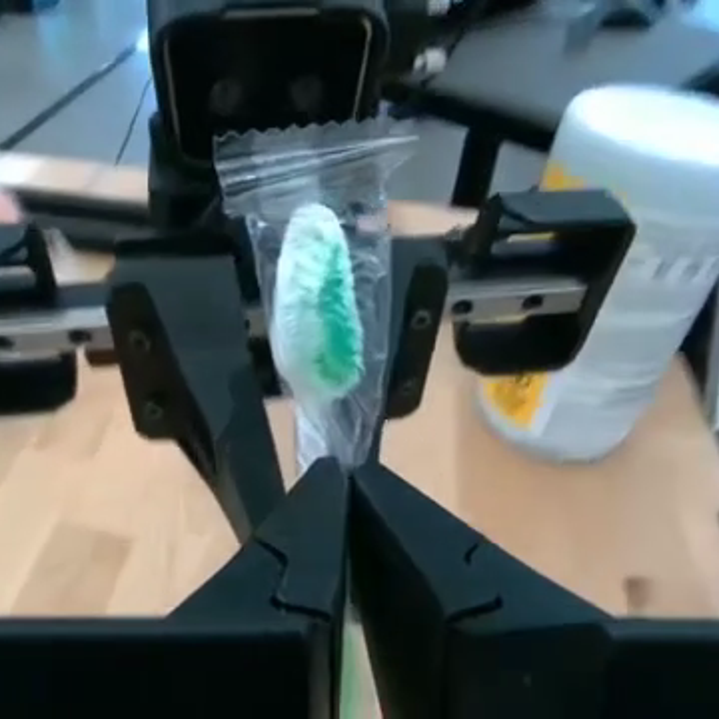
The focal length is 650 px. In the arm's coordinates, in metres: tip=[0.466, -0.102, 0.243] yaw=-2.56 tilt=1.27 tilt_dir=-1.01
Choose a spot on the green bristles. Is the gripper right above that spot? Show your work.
Green bristles: at (330, 322)
Spot straight below the gripper: below the picture
Gap right in the picture ≈ -0.003 m
Gap up in the picture ≈ 0.013 m
Picture right, in the arm's axes = (cos(yaw), sin(yaw)) = (cos(-2.56), sin(-2.56)) = (-0.836, -0.549)
Picture up, in the arm's axes = (-sin(yaw), cos(yaw)) = (0.549, -0.836)
Move = gap right × picture right + gap up × picture up = -0.003 × (-0.836, -0.549) + 0.013 × (0.549, -0.836) = (0.010, -0.009) m
New position = tip + move = (0.466, -0.102) + (0.010, -0.009) = (0.476, -0.111) m
Length of the move = √(0.010² + (-0.009)²) = 0.013 m
Lined up (within 0.02 m)? 0.013 < 0.02, so yes
